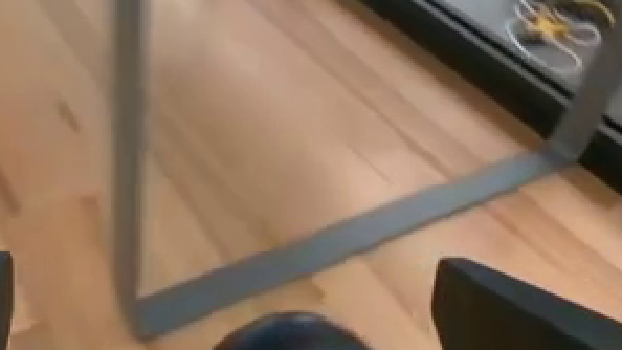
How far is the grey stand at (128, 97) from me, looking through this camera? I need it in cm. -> I'd estimate 15.6 cm.
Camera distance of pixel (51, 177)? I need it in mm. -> Looks like 258 mm.
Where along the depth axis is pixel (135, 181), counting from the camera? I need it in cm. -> About 17.2 cm from the camera.
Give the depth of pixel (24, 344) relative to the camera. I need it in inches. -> Looks like 7.9 in.
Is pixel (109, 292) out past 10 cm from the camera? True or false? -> true
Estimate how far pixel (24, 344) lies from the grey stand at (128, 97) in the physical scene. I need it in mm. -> 97 mm or so.
